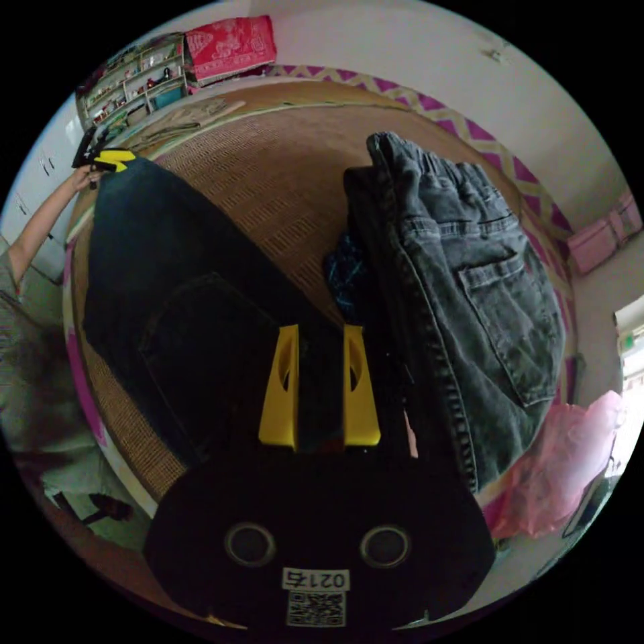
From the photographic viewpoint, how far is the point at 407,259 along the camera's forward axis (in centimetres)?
13.5

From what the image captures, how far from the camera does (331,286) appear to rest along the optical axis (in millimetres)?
246

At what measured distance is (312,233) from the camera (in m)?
0.279

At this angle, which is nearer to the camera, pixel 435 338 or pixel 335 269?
pixel 435 338

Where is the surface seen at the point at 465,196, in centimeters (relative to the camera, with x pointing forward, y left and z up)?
(16.0, -17.3, 15.8)

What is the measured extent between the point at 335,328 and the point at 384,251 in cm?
10.0

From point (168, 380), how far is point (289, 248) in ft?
0.813

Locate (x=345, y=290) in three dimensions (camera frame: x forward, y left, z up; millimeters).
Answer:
(237, -27, 46)

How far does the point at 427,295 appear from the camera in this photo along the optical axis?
0.431 feet

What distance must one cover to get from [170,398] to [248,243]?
23.7cm

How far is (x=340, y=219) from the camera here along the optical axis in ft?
0.969

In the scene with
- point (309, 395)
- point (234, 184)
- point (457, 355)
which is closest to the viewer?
point (457, 355)

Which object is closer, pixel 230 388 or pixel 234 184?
pixel 230 388

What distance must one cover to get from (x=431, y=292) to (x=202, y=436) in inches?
11.07

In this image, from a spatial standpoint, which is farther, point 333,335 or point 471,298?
point 333,335

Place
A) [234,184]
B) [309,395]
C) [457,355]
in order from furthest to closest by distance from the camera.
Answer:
[234,184] → [309,395] → [457,355]

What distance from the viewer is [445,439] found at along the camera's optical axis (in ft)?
0.413

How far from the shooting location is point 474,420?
4.53 inches

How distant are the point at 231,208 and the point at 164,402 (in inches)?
12.82

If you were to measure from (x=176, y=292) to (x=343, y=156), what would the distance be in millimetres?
480

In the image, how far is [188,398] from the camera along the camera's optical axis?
18.7cm

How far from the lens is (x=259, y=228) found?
0.271 metres

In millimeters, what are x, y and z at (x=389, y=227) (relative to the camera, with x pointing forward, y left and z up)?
(144, -56, 85)
